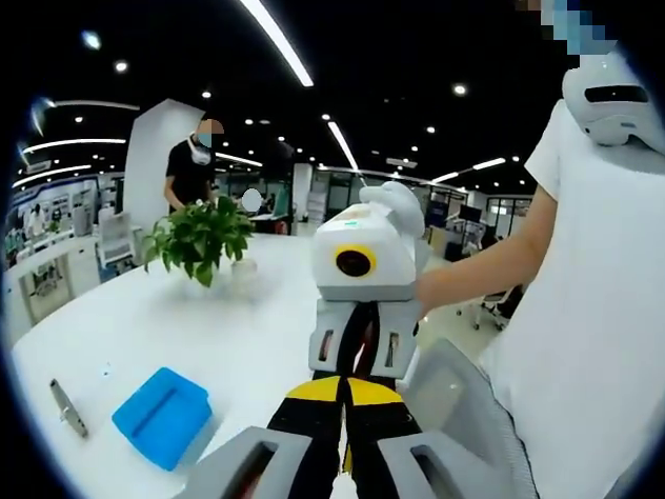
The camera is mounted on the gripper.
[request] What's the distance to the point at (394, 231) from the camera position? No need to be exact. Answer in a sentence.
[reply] The distance from the camera to the point at (394, 231) is 13 cm.
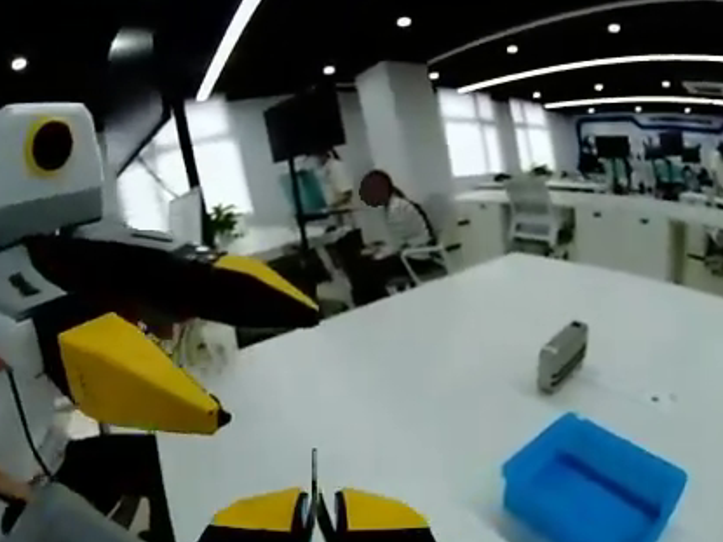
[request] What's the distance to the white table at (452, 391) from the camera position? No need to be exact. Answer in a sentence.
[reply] The distance from the camera to the white table at (452, 391) is 50 cm.
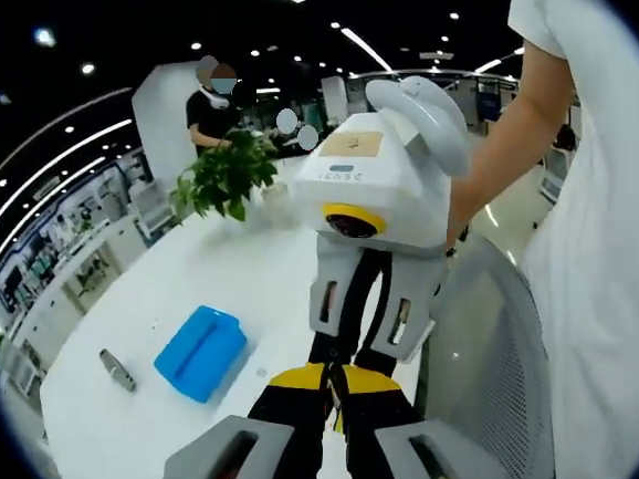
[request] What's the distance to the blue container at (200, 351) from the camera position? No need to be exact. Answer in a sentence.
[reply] The distance from the camera to the blue container at (200, 351) is 37 cm.
